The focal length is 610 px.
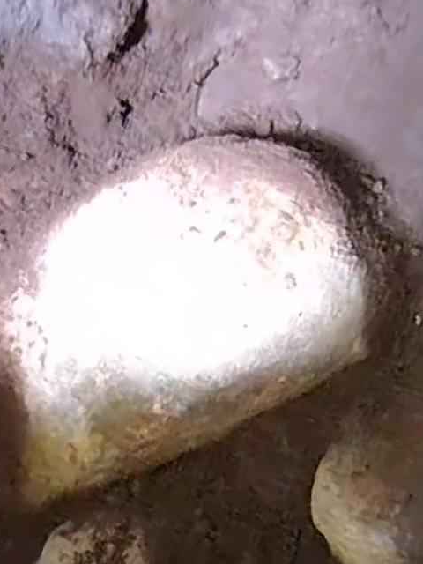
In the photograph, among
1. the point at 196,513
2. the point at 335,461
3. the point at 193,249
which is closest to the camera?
the point at 193,249

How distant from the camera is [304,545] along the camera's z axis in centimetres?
50.9

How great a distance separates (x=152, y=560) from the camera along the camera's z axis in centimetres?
49.1

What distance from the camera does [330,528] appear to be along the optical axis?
17.44 inches

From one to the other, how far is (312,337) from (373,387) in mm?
99

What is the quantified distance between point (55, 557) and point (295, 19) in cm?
45.7

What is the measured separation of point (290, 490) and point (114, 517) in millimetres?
154

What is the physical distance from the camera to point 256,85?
1.707 feet

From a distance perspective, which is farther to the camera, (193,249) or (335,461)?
(335,461)

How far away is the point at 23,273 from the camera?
20.92 inches

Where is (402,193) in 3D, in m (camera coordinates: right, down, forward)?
(0.159, -0.073, 0.521)

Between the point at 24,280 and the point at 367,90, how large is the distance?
32.5 centimetres

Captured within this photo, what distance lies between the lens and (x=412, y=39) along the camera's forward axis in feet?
1.505

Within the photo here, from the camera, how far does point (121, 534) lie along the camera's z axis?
489 millimetres

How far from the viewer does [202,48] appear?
1.656 ft

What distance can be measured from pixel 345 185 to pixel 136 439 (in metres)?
0.251

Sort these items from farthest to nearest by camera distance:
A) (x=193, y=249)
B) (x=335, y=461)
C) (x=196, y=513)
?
1. (x=196, y=513)
2. (x=335, y=461)
3. (x=193, y=249)

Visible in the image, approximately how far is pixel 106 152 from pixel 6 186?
0.099m

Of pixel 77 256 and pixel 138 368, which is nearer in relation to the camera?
pixel 138 368

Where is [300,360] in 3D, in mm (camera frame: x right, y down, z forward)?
(62, 55, 425)

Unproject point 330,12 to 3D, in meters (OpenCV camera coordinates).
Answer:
(0.085, -0.193, 0.455)

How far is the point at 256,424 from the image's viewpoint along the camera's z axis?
1.757 feet

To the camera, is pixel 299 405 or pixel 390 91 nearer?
pixel 390 91
